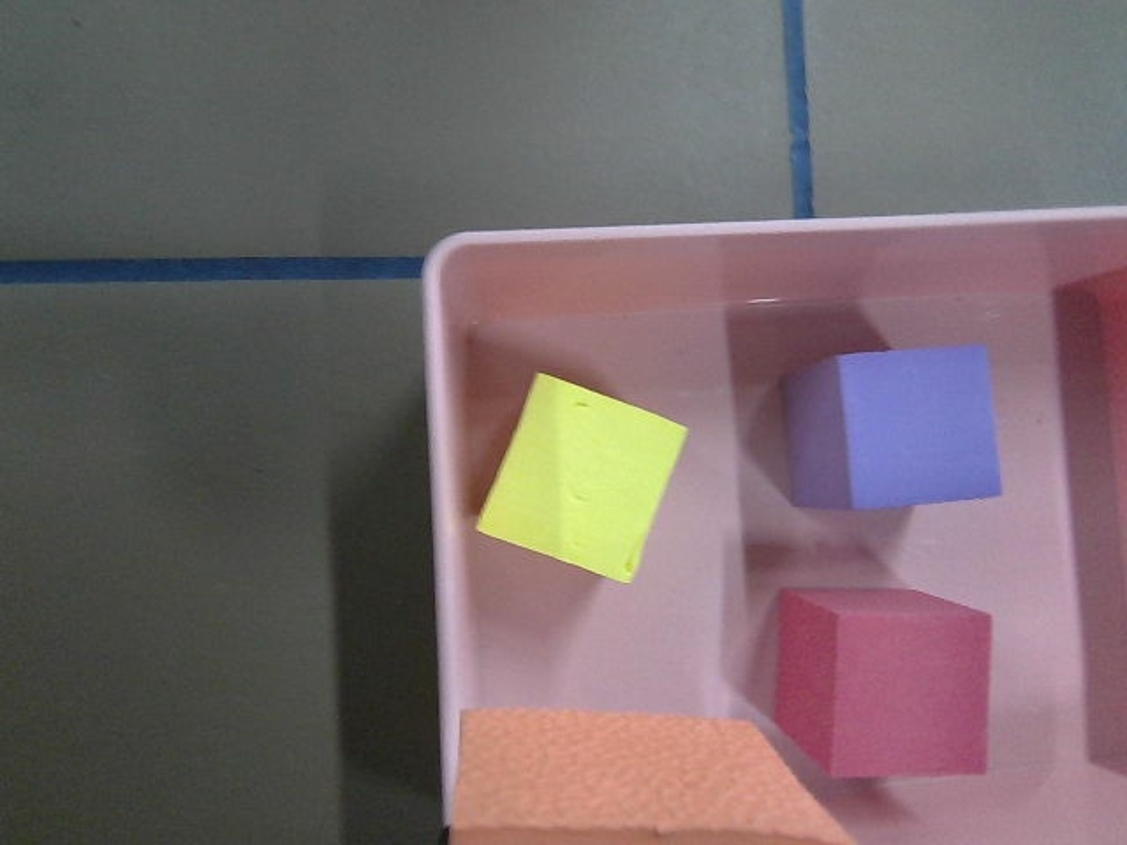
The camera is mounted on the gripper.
Could you tell me whether the red block at (883, 694) would fit into a gap 6.2 cm wide? Return JSON. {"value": false}
will need to grip the yellow-green block at (589, 462), how wide is it
In centimetres, please. Return JSON. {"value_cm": 5.9}
width of the purple block at (890, 430), in centimetres? Return JSON. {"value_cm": 8.1}
Work out how far the yellow-green block at (589, 462) is from the camera's viewpoint. In centimetres, please. Return JSON. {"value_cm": 30.3}
